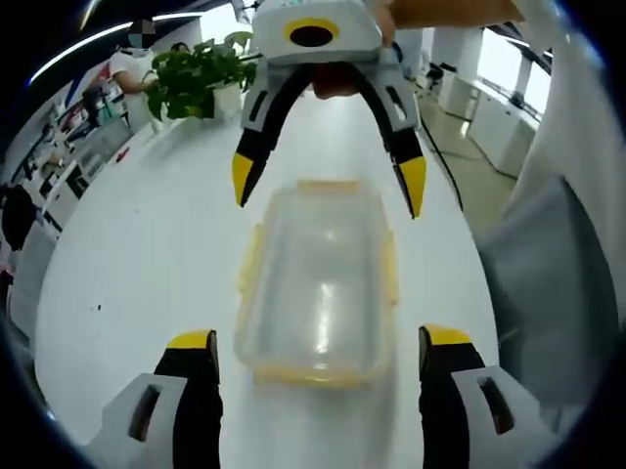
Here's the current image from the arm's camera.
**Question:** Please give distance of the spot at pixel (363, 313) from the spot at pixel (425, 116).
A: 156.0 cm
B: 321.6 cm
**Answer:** B

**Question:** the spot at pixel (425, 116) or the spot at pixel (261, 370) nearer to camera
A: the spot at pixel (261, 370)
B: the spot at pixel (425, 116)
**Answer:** A

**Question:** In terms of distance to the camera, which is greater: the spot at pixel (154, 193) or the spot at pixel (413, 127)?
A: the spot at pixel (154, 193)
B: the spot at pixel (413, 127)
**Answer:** A

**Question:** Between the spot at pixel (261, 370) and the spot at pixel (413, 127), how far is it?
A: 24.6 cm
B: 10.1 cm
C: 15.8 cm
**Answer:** A

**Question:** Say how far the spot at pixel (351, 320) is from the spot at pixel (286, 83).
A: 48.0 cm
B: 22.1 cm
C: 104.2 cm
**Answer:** B

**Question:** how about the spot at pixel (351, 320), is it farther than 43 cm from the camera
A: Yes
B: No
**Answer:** B

